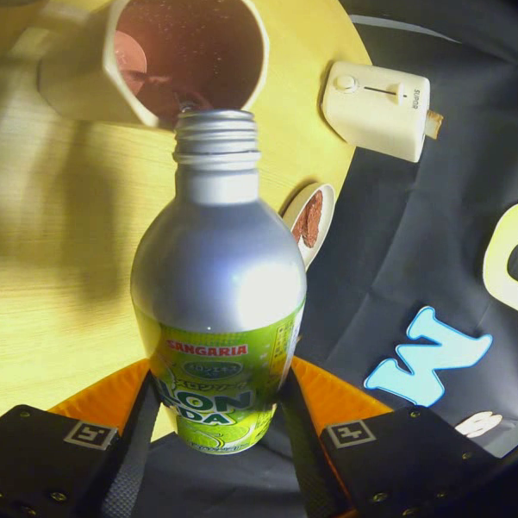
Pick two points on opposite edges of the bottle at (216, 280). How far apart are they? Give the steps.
Actual size ~ 5.9 cm
Opposite edges: (133, 302), (302, 259)
Size in pixels = sqrt((302 - 133)**2 + (302 - 259)**2) = 174 px
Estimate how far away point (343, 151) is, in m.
0.515
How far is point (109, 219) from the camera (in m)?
0.218
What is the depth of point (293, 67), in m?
0.296
